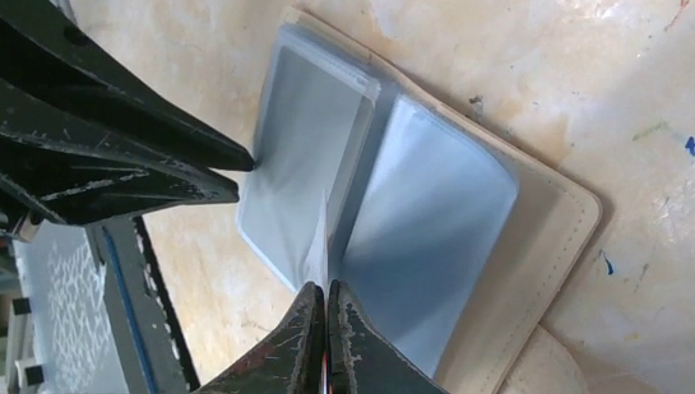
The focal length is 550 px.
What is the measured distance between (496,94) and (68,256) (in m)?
0.58

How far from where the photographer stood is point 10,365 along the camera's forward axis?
94.3cm

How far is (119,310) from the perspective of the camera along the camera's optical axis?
466 millimetres

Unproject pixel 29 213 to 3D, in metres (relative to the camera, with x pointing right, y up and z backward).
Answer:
(-0.133, -0.007, -0.228)

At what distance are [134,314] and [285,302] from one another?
0.24 meters

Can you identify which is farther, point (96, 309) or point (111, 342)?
point (96, 309)

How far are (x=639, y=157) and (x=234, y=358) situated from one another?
24.7cm

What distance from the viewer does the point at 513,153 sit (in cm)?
15.5

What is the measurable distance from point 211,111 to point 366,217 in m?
0.16

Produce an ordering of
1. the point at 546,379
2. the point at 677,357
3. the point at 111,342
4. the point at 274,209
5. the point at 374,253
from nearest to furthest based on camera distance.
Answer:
the point at 677,357 → the point at 546,379 → the point at 374,253 → the point at 274,209 → the point at 111,342

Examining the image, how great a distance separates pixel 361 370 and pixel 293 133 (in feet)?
0.44

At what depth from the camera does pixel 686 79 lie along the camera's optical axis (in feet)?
0.40

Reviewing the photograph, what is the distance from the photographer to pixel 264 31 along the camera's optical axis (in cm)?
26.2

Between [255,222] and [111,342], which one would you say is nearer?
[255,222]

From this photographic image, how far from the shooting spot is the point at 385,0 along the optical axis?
19.6 cm

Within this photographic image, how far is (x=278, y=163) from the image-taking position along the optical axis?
8.63 inches

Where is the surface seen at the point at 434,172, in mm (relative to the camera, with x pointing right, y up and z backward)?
(26, 7, -165)

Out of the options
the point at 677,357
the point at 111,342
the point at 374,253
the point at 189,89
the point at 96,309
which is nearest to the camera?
the point at 677,357

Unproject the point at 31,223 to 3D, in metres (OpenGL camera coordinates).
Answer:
(-0.134, -0.011, -0.230)

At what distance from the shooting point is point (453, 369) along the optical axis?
0.17 meters

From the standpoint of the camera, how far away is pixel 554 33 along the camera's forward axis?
14.6cm

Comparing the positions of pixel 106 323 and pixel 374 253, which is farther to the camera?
pixel 106 323

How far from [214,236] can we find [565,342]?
0.723 feet
